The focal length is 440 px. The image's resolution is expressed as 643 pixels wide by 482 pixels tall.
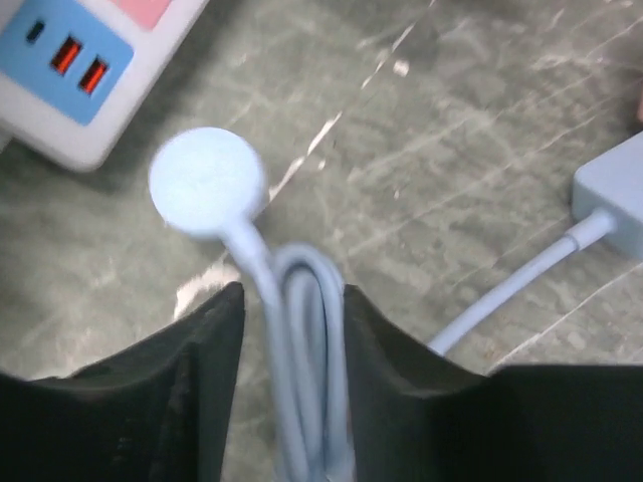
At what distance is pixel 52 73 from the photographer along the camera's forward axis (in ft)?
0.46

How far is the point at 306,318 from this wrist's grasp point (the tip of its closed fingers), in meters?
0.03

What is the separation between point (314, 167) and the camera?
0.19 metres

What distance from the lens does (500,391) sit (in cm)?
3.3

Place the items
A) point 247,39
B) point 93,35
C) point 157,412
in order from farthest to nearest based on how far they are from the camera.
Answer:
point 247,39
point 93,35
point 157,412

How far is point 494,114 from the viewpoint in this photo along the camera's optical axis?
0.21m

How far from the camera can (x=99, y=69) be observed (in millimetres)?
150

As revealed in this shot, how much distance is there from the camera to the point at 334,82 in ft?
0.65

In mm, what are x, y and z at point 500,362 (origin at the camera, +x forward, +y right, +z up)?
(199, 81, -55)

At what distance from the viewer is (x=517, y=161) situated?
8.27 inches

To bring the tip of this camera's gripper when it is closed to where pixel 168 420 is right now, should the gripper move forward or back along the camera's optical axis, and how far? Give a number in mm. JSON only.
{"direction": "back", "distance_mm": 81}

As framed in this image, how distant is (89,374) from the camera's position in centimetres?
7.2

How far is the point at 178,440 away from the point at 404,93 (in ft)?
0.58

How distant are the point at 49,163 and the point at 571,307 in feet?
0.79

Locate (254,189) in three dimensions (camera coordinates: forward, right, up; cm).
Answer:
(14.3, -2.2, 1.7)

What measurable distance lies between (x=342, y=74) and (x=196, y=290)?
4.58 inches

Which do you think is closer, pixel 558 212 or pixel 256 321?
pixel 256 321

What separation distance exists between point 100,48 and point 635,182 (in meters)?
0.21

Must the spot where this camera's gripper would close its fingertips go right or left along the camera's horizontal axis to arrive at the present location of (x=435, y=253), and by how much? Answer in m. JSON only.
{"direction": "right", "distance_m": 0.061}

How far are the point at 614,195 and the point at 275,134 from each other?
0.14 meters

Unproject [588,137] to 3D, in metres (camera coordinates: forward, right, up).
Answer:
(0.217, 0.132, 0.051)

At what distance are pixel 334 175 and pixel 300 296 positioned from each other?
0.06m

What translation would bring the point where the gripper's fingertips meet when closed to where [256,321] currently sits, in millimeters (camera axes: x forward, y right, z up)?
(35, -17, -16)

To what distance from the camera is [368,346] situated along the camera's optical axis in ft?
0.29

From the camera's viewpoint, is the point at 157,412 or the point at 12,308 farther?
the point at 12,308

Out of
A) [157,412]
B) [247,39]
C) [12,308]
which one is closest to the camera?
[157,412]

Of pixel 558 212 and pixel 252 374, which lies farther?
pixel 558 212
